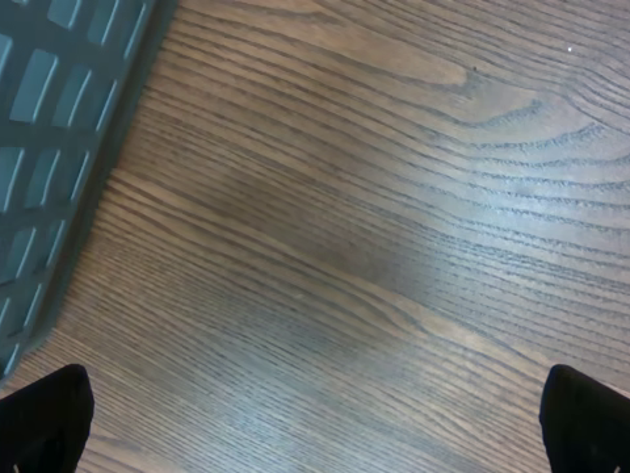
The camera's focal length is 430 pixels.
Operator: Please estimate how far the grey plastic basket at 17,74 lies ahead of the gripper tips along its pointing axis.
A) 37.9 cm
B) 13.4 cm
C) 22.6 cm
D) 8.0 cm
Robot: D
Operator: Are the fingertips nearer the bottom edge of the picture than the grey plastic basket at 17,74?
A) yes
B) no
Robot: A
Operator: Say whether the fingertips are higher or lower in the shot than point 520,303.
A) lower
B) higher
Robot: A
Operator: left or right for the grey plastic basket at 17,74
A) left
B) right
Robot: A
